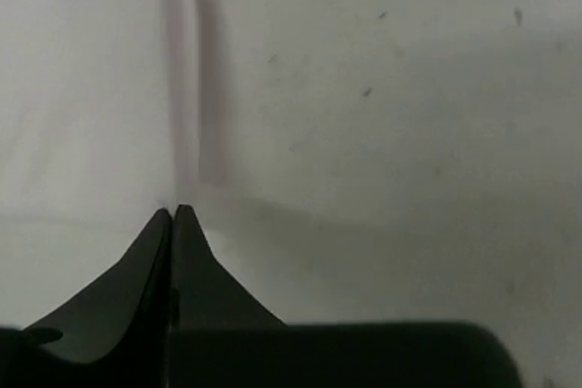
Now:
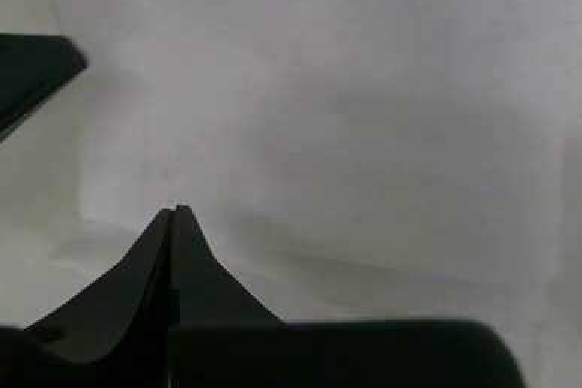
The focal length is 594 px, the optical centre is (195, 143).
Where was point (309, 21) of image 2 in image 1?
hidden
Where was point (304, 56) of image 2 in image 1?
hidden
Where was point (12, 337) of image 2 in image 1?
on the gripper
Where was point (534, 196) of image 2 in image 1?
out of view
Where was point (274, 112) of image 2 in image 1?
hidden
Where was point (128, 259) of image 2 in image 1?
on the gripper
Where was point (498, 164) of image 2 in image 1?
out of view
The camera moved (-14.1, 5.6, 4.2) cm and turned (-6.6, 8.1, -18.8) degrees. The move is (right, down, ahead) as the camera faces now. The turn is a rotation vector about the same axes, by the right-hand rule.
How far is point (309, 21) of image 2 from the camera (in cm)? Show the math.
In image 1: hidden, so can't triangulate
Depth ≈ 19.4 cm
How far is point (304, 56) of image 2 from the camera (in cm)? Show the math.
In image 1: hidden, so can't triangulate
Depth ≈ 19.6 cm
